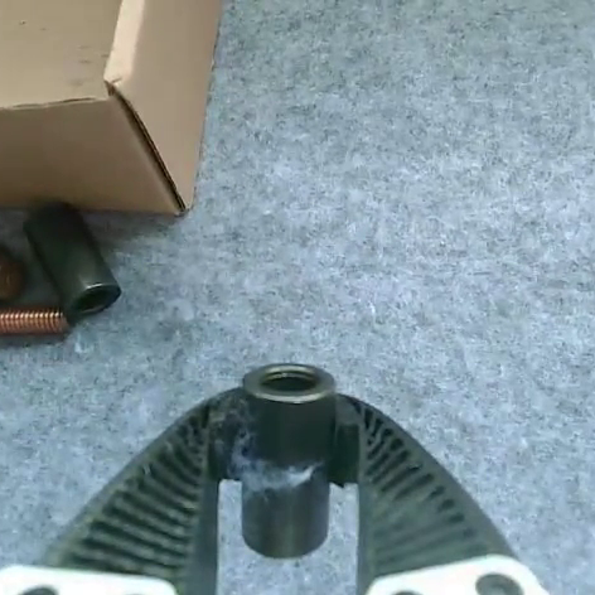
Query: What is the length of the spare sleeve at <69, 262> at its widest or tallest, whichever is longer? In centimeters, please.
Result: Around 3.8 cm
Query: Which one is farther, camera-wise: the black sleeve at <284, 479> or the spare sleeve at <69, 262>?
Result: The spare sleeve
